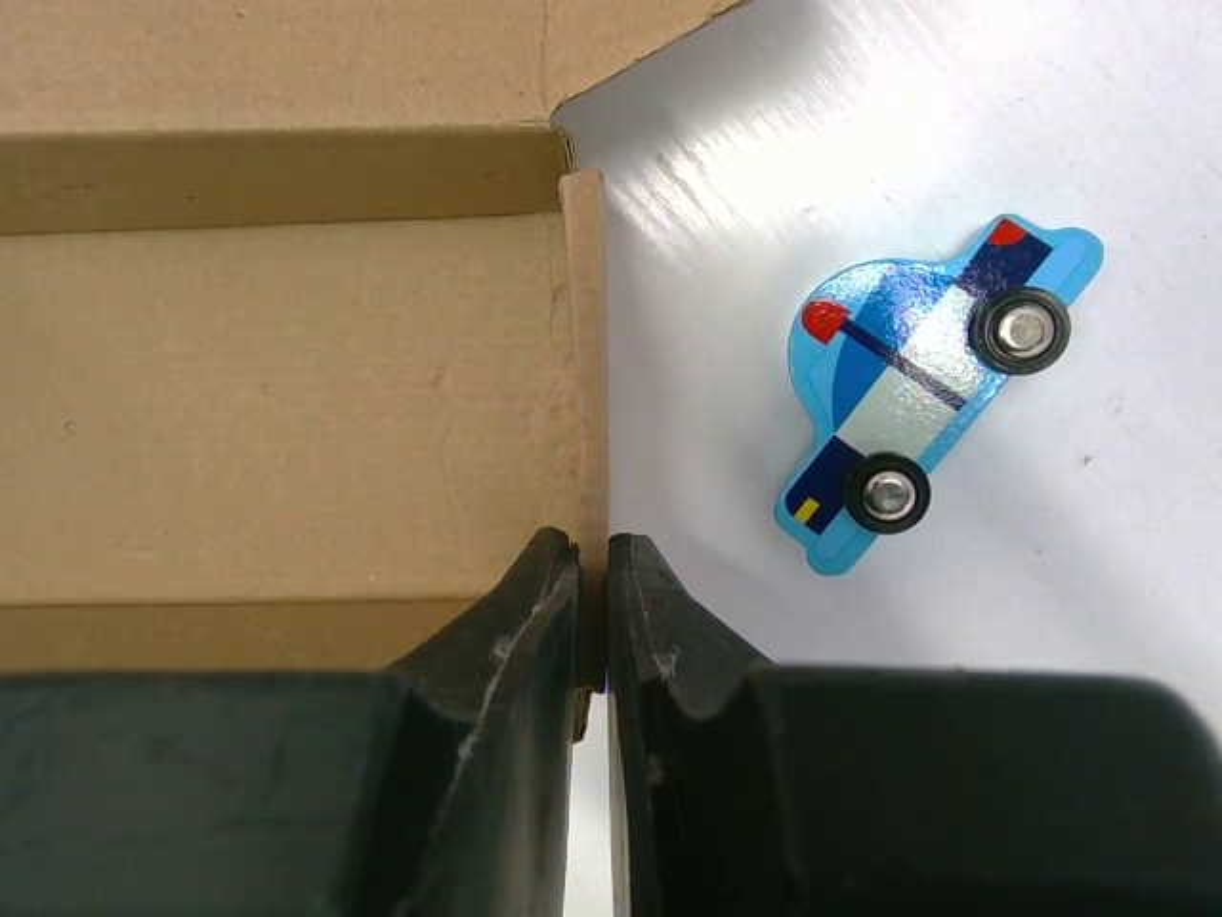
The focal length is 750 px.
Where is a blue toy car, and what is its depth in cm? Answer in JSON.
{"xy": [902, 344], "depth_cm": 14.6}
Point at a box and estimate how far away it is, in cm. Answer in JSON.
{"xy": [302, 367], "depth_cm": 17.6}
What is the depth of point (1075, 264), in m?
0.136
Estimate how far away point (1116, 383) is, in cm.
15.8
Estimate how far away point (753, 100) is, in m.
0.155
